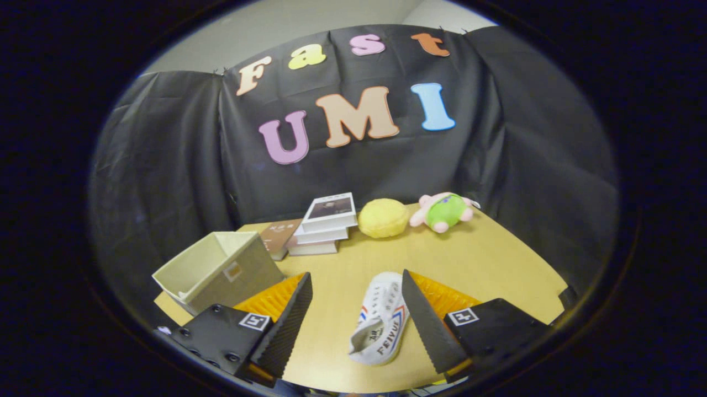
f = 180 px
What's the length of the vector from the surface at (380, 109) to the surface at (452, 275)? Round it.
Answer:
90 cm
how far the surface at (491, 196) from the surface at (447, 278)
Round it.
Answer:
80 cm
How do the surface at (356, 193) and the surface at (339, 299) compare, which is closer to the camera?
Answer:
the surface at (339, 299)
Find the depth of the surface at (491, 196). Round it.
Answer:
85 cm
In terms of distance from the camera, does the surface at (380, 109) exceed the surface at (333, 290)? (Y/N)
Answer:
Y
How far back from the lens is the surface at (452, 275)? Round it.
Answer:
35 cm
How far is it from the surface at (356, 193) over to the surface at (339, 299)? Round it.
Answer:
74 cm
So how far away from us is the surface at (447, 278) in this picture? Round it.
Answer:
35 cm
